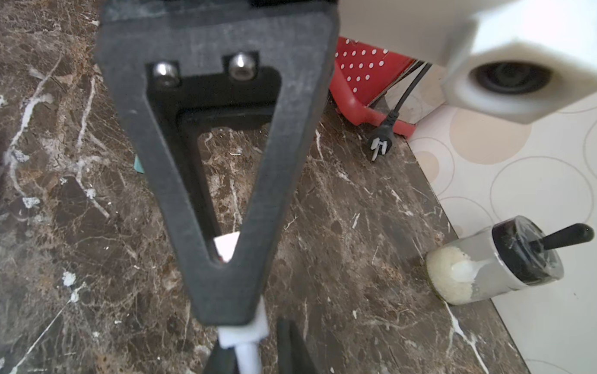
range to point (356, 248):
34.9 cm
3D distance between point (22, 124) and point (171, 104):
23.1 cm
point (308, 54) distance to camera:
7.1 cm
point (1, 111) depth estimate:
20.5 cm
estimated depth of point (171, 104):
8.3 cm
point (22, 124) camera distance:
20.9 cm
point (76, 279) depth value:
18.8 cm
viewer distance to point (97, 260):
20.0 cm
